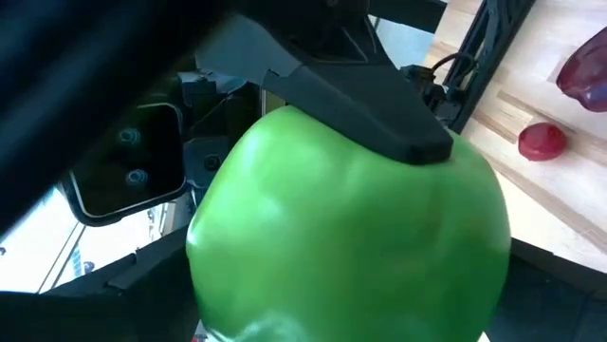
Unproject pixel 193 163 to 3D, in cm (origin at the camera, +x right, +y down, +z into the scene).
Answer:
(-5.1, -0.4, 13.8)

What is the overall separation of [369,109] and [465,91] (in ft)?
1.674

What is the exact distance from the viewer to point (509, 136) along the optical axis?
43.2 cm

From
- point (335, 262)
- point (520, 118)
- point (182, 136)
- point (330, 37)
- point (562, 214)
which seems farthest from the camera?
point (520, 118)

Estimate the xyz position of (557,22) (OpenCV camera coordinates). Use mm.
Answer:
(318, -192, 385)

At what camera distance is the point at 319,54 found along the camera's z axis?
0.103 meters

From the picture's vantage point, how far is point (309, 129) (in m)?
0.069

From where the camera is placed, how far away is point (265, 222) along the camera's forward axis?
0.203 ft

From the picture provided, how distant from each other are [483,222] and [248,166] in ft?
0.167

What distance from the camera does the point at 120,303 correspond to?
5.7 centimetres

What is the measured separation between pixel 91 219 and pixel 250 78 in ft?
0.300

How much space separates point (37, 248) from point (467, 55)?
13.248 ft

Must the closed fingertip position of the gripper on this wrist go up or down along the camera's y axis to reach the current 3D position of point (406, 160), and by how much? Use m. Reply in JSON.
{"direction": "up", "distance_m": 0.022}

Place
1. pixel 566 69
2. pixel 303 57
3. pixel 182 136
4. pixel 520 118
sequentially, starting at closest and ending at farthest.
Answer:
pixel 303 57 < pixel 182 136 < pixel 566 69 < pixel 520 118

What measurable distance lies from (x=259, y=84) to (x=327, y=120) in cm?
3.0

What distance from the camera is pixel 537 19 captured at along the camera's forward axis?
410mm

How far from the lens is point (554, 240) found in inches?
14.34

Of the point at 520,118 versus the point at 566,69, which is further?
the point at 520,118

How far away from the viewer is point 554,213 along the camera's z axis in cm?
36.7

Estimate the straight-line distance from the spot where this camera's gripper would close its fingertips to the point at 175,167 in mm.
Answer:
78

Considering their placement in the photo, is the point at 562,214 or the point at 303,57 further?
the point at 562,214

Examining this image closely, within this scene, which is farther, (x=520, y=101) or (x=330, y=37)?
(x=520, y=101)

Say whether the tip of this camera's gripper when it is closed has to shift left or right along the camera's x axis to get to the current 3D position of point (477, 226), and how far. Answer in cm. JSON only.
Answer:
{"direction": "right", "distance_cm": 2.5}

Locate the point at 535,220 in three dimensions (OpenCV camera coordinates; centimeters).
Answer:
(29.2, 6.0, 38.7)

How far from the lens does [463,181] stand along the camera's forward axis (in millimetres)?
63

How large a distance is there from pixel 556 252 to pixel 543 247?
1.4 cm

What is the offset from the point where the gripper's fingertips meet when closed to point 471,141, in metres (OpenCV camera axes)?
(0.258, -0.072, 0.385)
